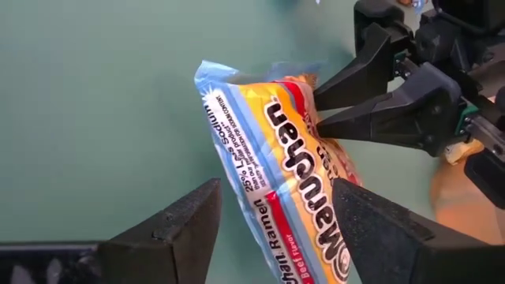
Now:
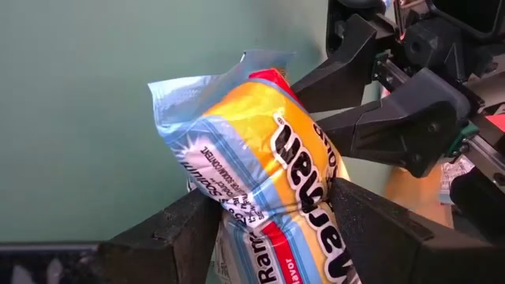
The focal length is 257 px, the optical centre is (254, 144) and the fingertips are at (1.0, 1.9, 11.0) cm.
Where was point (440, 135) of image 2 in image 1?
[443, 116]
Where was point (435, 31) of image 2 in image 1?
[439, 30]
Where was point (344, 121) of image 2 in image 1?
[361, 110]
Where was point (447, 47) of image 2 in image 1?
[450, 43]
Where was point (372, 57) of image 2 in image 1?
[391, 57]
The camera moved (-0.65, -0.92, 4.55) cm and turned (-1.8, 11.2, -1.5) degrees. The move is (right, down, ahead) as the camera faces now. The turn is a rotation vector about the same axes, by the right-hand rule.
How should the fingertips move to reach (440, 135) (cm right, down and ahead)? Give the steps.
In image 1: (443, 116)
Lens distortion: small
With the camera's turn undone = (443, 116) rotated by (1.8, -11.2, 1.5) degrees = (376, 115)
Disparity in x = 376 - 440 = -64 px
Pixels from centre = 376 - 254 = 122 px
Depth = (focal length * move right - pixels from centre * move ahead) / disparity = (257 * (-0.65) - 122 * 4.55) / (-64) = (-167.05 - 555.1) / (-64) = -722.15 / (-64) = 11.3 cm
Right of the camera = (x - centre x) * depth / focal length = (440 - 254) * 11.3 / 257 = 8.2 cm
Down from the camera = (y - centre y) * depth / focal length = (135 - 144) * 11.3 / 257 = -0.4 cm
From the fingertips = (right, down, depth) - fingertips = (8.2, -0.4, 11.3) - (1.0, 1.9, 11.0) = (7.2, -2.3, 0.3) cm
Between the fingers? no
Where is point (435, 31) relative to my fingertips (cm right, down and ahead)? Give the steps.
In image 1: (439, 30)
Lens distortion: small
With the camera's turn undone = (439, 30) rotated by (1.8, -11.2, 1.5) degrees = (376, 37)
Disparity in x = 376 - 435 = -59 px
Pixels from centre = 376 - 254 = 122 px
Depth = (focal length * move right - pixels from centre * move ahead) / disparity = (257 * (-0.65) - 122 * 4.55) / (-59) = (-167.05 - 555.1) / (-59) = -722.15 / (-59) = 12.2 cm
Right of the camera ≈ 8.8 cm
Down from the camera ≈ -5.5 cm
From the fingertips = (right, down, depth) - fingertips = (8.8, -5.5, 12.2) - (1.0, 1.9, 11.0) = (7.8, -7.4, 1.2) cm
Between the fingers? no
